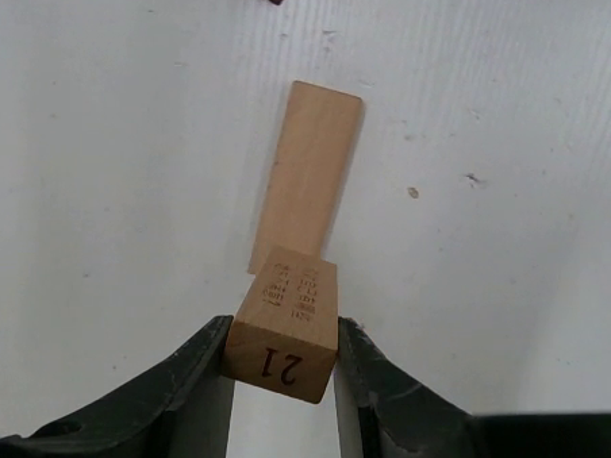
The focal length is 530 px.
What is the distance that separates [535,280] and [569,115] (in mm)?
73

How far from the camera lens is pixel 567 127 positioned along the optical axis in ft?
0.746

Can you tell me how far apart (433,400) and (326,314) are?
2.07 inches

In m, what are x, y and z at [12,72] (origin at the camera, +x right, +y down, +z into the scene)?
(-0.141, -0.075, 0.258)

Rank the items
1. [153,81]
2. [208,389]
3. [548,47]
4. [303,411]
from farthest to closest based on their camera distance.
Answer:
[303,411] > [153,81] > [548,47] > [208,389]

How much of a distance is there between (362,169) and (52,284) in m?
0.176

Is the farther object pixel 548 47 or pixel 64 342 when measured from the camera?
pixel 64 342

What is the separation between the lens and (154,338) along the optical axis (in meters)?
0.279

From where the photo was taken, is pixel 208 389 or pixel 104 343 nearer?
pixel 208 389

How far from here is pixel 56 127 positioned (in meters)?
0.261

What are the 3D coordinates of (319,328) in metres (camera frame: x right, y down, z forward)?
(0.003, 0.024, 0.124)

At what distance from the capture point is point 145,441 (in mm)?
71

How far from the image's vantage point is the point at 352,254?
0.830 feet

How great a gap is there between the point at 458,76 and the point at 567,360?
0.467ft

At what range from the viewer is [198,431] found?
10.2 centimetres

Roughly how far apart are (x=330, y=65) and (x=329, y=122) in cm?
2.7

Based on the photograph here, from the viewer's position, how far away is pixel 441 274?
0.249 m

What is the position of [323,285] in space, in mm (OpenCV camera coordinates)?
(5, 17, 157)

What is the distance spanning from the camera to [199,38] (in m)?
0.242

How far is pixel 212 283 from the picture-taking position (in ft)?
0.875

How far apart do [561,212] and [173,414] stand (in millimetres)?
206

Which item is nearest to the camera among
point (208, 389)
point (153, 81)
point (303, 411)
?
point (208, 389)

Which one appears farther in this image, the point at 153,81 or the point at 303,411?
the point at 303,411
